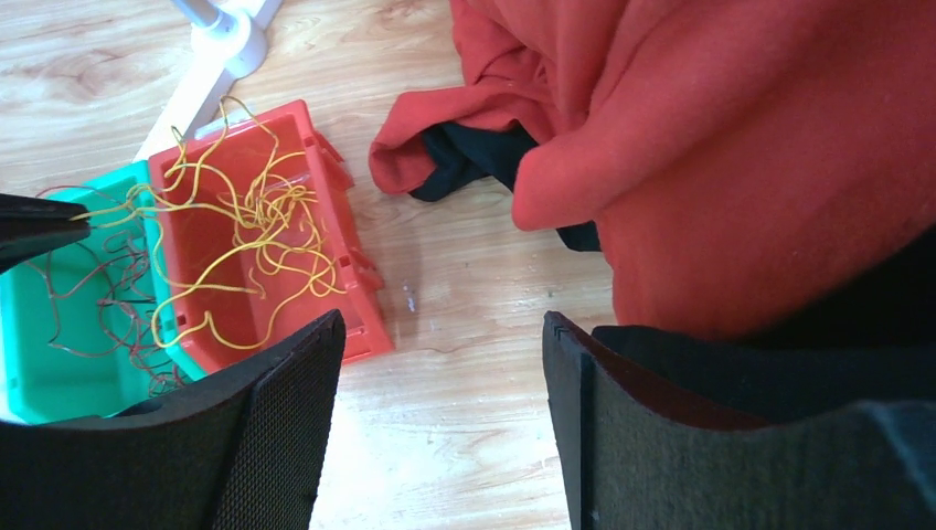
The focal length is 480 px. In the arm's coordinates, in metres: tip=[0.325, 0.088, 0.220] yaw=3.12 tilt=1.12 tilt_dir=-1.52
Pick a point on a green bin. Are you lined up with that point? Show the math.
Green bin: pixel (44, 370)
Spot straight below the gripper: (494, 358)
Offset right in the picture ≈ -0.309 m
Offset up in the picture ≈ -0.011 m
Picture right, in the arm's axes = (cos(yaw), sin(yaw)) = (cos(3.12), sin(3.12)) = (-1.000, 0.022)
Picture up, in the arm's axes = (-sin(yaw), cos(yaw)) = (-0.022, -1.000)
Move = offset right · picture right + offset up · picture up = -0.309 · (-1.000, 0.022) + (-0.011) · (-0.022, -1.000) = (0.309, 0.004) m
Target = tip + move = (0.325, 0.088) + (0.309, 0.004) = (0.634, 0.092) m
Length of the move = √(0.309² + 0.004²) = 0.309 m
Lined up (within 0.02 m)? 0.309 ≥ 0.02, so no
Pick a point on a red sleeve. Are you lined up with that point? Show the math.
Red sleeve: pixel (464, 122)
Spot straight below the gripper: (494, 358)
Offset right in the picture ≈ -0.011 m
Offset up in the picture ≈ 0.146 m
Picture right, in the arm's axes = (cos(yaw), sin(yaw)) = (cos(3.12), sin(3.12)) = (-1.000, 0.022)
Picture up, in the arm's axes = (-sin(yaw), cos(yaw)) = (-0.022, -1.000)
Move = offset right · picture right + offset up · picture up = -0.011 · (-1.000, 0.022) + 0.146 · (-0.022, -1.000) = (0.008, -0.146) m
Target = tip + move = (0.325, 0.088) + (0.008, -0.146) = (0.333, -0.058) m
Length of the move = √(0.008² + (-0.146)²) = 0.146 m
Lined up (within 0.02 m)? 0.146 ≥ 0.02, so no
